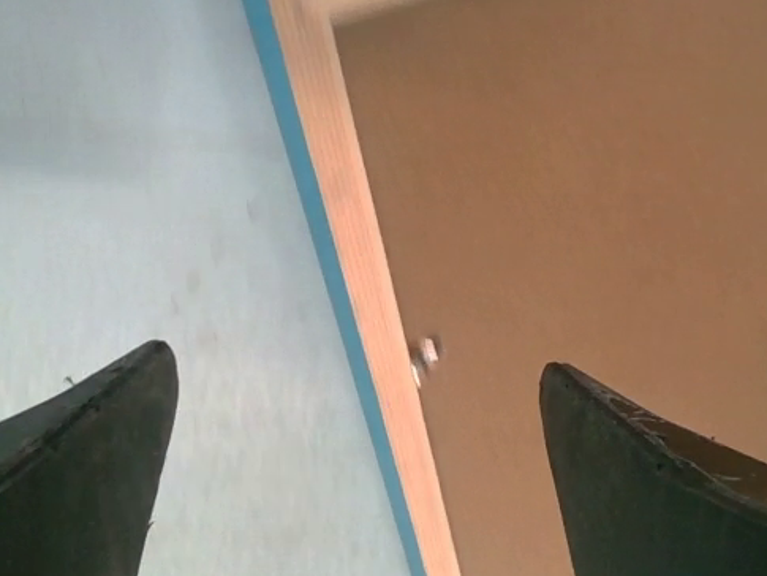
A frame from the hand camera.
remaining gripper advance to the brown backing board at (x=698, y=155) in millimeters? No need to be exact. Don't use digits.
=> One hundred twenty-seven millimetres
Would you say the brown backing board is left or right of the gripper?
=> Right
